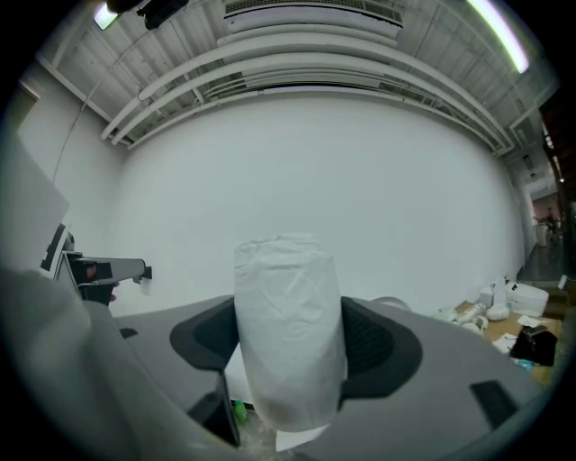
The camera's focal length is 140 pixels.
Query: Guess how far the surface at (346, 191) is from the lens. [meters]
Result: Somewhere near 0.755 meters.
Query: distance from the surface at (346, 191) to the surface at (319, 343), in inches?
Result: ~32.3 inches
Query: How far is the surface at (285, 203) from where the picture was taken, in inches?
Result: 30.2 inches.
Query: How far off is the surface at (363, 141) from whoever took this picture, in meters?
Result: The surface at (363, 141) sits about 0.812 meters away.
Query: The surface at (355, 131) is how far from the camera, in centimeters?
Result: I'd estimate 83.2 centimeters.
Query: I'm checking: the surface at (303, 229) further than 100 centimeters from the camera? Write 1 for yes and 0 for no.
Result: 0
